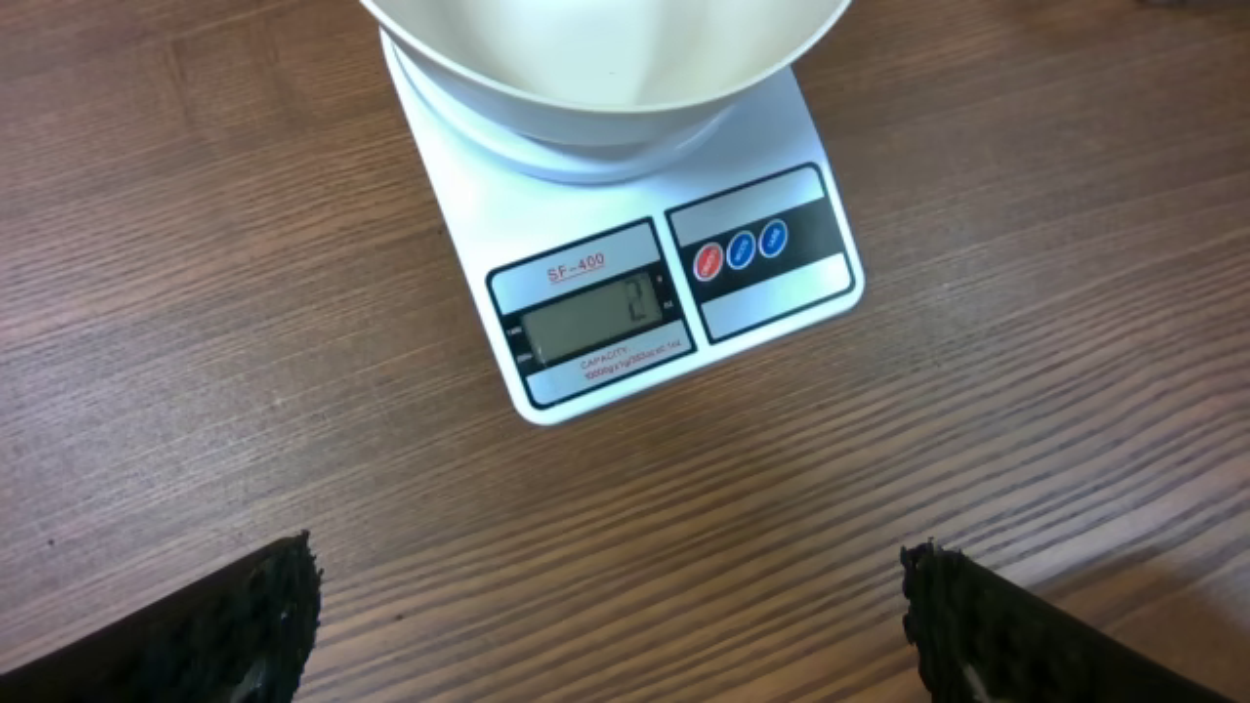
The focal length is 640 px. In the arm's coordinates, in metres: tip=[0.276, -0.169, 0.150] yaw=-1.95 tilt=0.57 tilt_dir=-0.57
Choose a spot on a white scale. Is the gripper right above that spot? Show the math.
White scale: at (639, 274)
Going straight down, the gripper lands at: (573, 477)
Gap right in the image ~ 0.024 m
Gap up in the image ~ 0.078 m
Image right, in the arm's axes = (cos(yaw), sin(yaw)) = (cos(-1.95), sin(-1.95)) = (-0.370, -0.929)
Image up, in the arm's axes = (-sin(yaw), cos(yaw)) = (0.929, -0.370)
Move = gap right * image right + gap up * image up = 0.024 * (-0.370, -0.929) + 0.078 * (0.929, -0.370) = (0.064, -0.051) m
Goal = tip + move = (0.276, -0.169) + (0.064, -0.051) = (0.340, -0.220) m
Length of the move = sqrt(0.064**2 + (-0.051)**2) = 0.082 m
Lined up (within 0.02 m)? 0.082 >= 0.02, so no
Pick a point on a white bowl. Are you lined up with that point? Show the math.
White bowl: at (588, 71)
Going straight down, the gripper lands at: (573, 477)
Gap right in the image ~ 0.003 m
Gap up in the image ~ 0.153 m
Image right, in the arm's axes = (cos(yaw), sin(yaw)) = (cos(-1.95), sin(-1.95)) = (-0.370, -0.929)
Image up, in the arm's axes = (-sin(yaw), cos(yaw)) = (0.929, -0.370)
Move = gap right * image right + gap up * image up = 0.003 * (-0.370, -0.929) + 0.153 * (0.929, -0.370) = (0.141, -0.059) m
Goal = tip + move = (0.276, -0.169) + (0.141, -0.059) = (0.417, -0.228) m
Length of the move = sqrt(0.141**2 + (-0.059)**2) = 0.153 m
Lined up (within 0.02 m)? 0.153 >= 0.02, so no
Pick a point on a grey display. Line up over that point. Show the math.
Grey display: at (610, 311)
Going straight down, the gripper lands at: (573, 477)
Gap right in the image ~ 0.013 m
Gap up in the image ~ 0.064 m
Image right, in the arm's axes = (cos(yaw), sin(yaw)) = (cos(-1.95), sin(-1.95)) = (-0.370, -0.929)
Image up, in the arm's axes = (-sin(yaw), cos(yaw)) = (0.929, -0.370)
Move = gap right * image right + gap up * image up = 0.013 * (-0.370, -0.929) + 0.064 * (0.929, -0.370) = (0.055, -0.036) m
Goal = tip + move = (0.276, -0.169) + (0.055, -0.036) = (0.331, -0.205) m
Length of the move = sqrt(0.055**2 + (-0.036)**2) = 0.066 m
Already lined up (within 0.02 m)? 0.066 >= 0.02, so no
